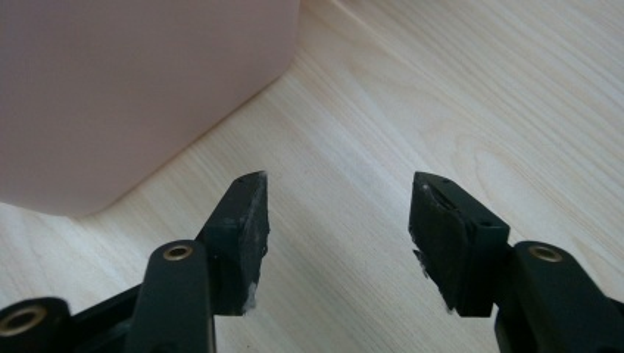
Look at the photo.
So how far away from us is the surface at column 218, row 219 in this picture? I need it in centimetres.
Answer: 7.3 centimetres.
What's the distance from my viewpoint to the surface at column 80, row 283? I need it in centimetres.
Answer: 14.0 centimetres.
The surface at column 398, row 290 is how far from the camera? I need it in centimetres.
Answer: 15.3 centimetres.
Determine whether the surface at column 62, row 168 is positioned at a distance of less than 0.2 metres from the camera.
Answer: Yes.
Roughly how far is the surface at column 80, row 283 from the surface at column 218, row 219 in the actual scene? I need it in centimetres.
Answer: 11.1 centimetres.
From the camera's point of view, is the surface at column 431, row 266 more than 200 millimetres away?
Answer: No.
